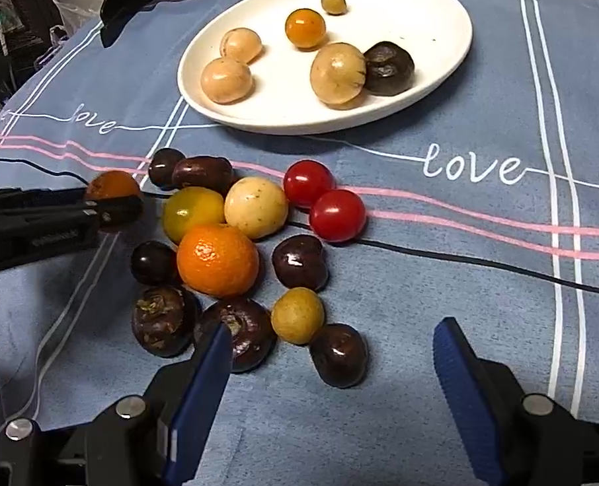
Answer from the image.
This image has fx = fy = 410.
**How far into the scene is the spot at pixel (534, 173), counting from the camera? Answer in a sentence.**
The spot at pixel (534, 173) has a depth from the camera of 21.7 centimetres.

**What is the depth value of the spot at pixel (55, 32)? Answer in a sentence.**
The depth of the spot at pixel (55, 32) is 118.7 centimetres.

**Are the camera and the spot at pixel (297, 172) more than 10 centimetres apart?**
Yep.

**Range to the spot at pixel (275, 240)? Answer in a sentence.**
The distance between the camera and the spot at pixel (275, 240) comes out to 24.8 centimetres.

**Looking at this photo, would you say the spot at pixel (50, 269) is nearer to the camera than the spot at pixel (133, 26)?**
Yep.

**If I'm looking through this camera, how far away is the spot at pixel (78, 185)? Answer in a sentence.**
The spot at pixel (78, 185) lies at roughly 32.4 centimetres from the camera.

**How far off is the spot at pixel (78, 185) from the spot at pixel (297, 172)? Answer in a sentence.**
The vector from the spot at pixel (297, 172) to the spot at pixel (78, 185) has a length of 21.5 centimetres.

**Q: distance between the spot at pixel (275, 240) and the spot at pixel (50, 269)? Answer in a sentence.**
The direct distance between the spot at pixel (275, 240) and the spot at pixel (50, 269) works out to 19.5 centimetres.

